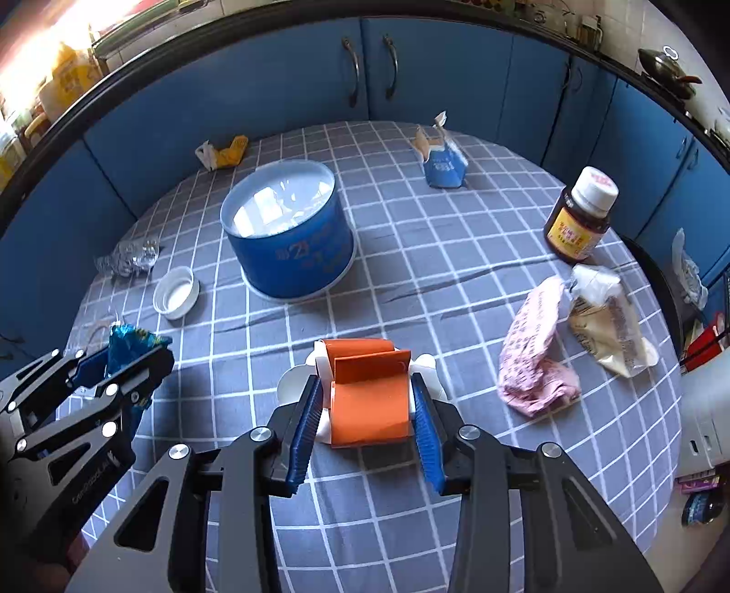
Report the point-to-point distance between the point at 447,253 and the point at 214,388. (in inches) Round it. Just the number.
7
At what distance from the camera does the point at 344,94 appear? (in inches) Round it. Just the number.
12
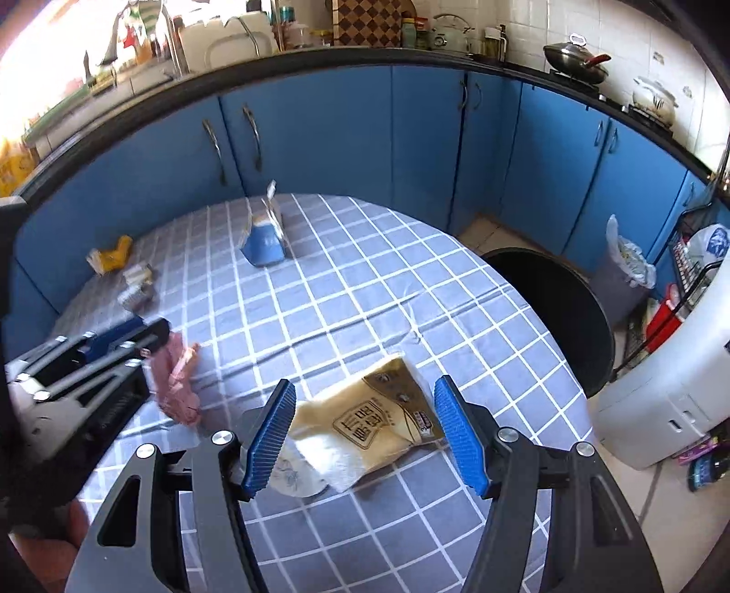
Report the point-to-point distance between the point at 170,460 and the point at 497,106. (in inches) Round it. Just the number.
51
At what distance from the camera does the point at 497,106 appear? (in inches) Round it. Just the number.
32
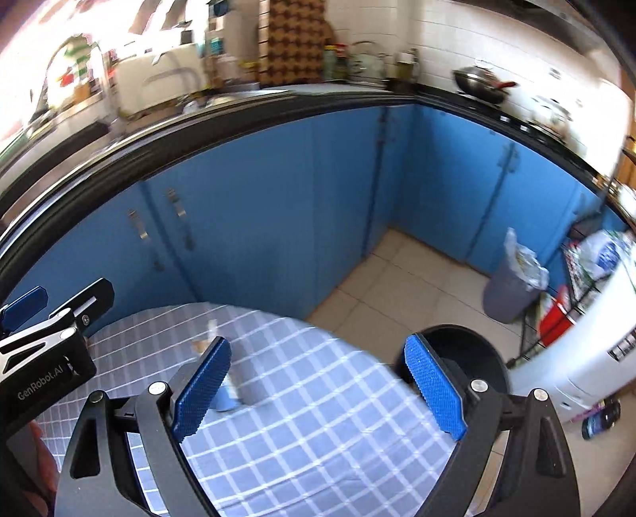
Report the point-to-point distance between the point at 313,389 and the point at 278,126. (in inches) Round it. Just the number.
16
At what distance from the camera does the point at 501,181 appear? (in inches) Round it. Just the number.
31
